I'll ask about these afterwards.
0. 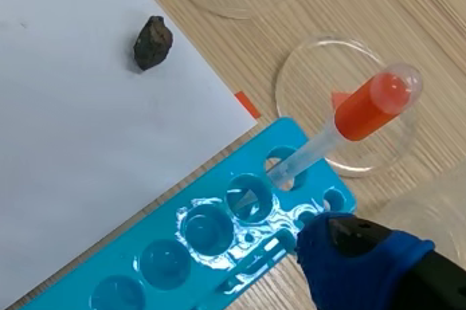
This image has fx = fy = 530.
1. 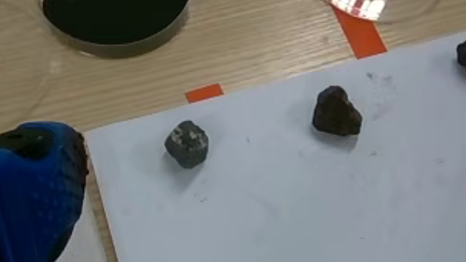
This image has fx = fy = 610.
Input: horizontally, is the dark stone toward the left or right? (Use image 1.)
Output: right
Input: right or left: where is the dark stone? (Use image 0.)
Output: left
